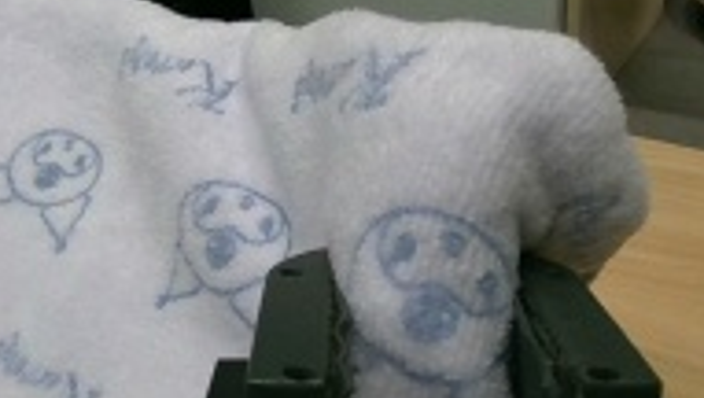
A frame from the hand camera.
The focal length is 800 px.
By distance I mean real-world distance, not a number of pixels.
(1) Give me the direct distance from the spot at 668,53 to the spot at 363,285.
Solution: 186.6 centimeters
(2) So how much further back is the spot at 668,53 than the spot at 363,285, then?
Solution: 170.1 centimeters
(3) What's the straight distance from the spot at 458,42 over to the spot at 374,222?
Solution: 2.4 centimeters
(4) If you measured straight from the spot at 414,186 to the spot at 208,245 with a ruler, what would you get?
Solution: 4.3 centimeters
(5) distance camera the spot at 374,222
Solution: 9.0 centimeters
